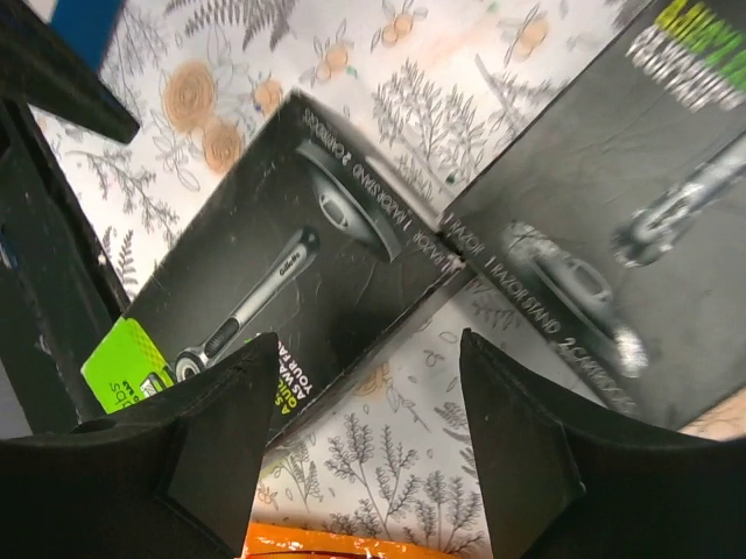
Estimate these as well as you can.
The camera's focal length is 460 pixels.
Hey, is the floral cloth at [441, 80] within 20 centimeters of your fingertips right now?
Yep.
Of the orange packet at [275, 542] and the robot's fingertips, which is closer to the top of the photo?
The robot's fingertips.
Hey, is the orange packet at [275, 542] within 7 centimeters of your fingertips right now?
Nope.
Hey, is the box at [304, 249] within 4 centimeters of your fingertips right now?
Nope.
